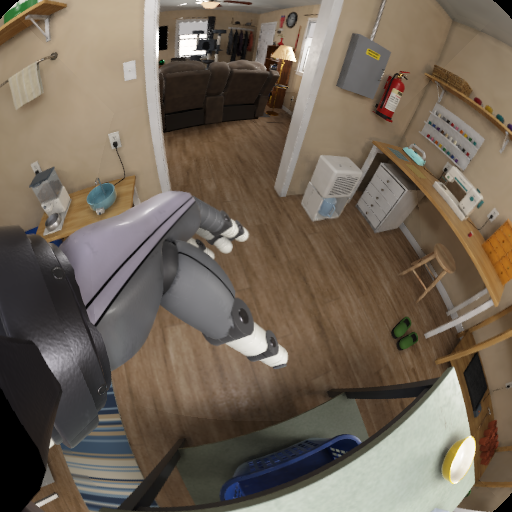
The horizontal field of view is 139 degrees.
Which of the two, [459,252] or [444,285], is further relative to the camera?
[444,285]

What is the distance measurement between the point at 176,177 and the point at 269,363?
85.04 inches

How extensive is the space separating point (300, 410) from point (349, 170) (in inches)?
66.26

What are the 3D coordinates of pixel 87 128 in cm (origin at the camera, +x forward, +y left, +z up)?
(81.2, 101.9, 77.1)

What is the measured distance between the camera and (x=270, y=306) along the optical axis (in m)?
1.335

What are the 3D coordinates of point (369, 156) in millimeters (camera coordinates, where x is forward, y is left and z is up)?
(1594, -1046, 917)

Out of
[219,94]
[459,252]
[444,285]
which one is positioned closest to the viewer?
[459,252]

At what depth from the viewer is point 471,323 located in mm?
1209

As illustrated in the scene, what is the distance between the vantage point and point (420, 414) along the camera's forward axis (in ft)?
0.987

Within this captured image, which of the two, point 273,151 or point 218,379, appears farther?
point 273,151

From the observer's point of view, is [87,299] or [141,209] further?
[141,209]

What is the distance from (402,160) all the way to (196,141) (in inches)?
93.75

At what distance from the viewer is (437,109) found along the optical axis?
1101 millimetres

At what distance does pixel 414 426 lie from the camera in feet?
0.932

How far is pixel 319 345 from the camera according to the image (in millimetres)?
1224

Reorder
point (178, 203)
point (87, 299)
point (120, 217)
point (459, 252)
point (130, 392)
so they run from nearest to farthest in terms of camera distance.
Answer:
point (87, 299) < point (120, 217) < point (178, 203) < point (130, 392) < point (459, 252)

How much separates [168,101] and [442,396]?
11.034ft

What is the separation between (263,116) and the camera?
126.76 inches

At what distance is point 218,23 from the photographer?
9.794 ft

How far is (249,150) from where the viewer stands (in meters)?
2.392

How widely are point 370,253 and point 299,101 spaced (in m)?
1.418

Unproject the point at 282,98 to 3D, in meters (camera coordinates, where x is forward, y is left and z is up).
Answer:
(3.493, -0.550, 3.269)

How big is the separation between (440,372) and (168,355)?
7.139ft
